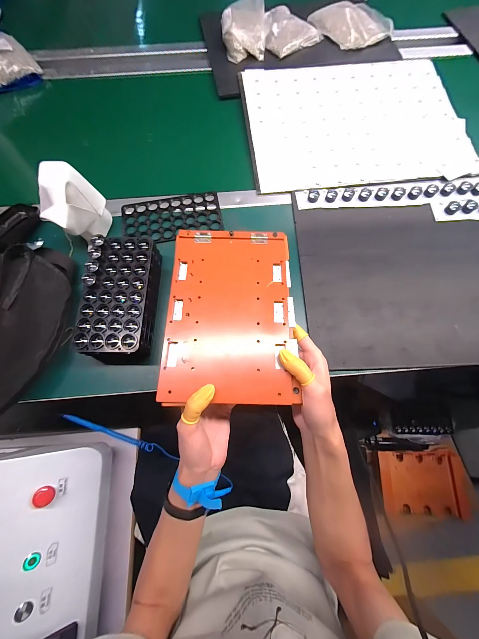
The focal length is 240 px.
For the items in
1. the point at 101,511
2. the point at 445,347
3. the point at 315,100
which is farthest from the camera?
the point at 315,100

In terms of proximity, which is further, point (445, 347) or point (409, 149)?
point (409, 149)

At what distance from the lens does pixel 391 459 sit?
77.5 cm

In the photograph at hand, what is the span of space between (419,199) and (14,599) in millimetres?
958

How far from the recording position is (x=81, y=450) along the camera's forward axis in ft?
1.49

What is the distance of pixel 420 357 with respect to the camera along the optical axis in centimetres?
39.1

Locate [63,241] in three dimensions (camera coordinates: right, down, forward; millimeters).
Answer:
(-339, -150, 468)

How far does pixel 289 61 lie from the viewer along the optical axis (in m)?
0.63

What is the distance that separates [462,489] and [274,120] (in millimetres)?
1147

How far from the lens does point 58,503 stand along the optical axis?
1.367 feet

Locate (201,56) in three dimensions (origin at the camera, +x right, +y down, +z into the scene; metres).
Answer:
(-0.101, -0.699, 0.646)

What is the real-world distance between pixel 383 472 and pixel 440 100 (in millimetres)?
1011

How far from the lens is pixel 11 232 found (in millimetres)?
464

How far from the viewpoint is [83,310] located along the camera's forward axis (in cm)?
37.4

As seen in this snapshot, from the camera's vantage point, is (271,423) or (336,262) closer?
(336,262)

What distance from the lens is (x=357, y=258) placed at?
0.45 m

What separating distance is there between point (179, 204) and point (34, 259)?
277 mm

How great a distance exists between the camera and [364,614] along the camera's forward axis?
0.940ft

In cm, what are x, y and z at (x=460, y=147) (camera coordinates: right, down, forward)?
(48.0, -37.2, 52.6)

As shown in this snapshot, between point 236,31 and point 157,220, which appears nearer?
point 157,220

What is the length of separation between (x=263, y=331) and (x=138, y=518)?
50.9 centimetres

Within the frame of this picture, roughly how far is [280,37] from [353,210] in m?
0.53

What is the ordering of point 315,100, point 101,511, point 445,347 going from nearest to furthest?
point 445,347, point 101,511, point 315,100
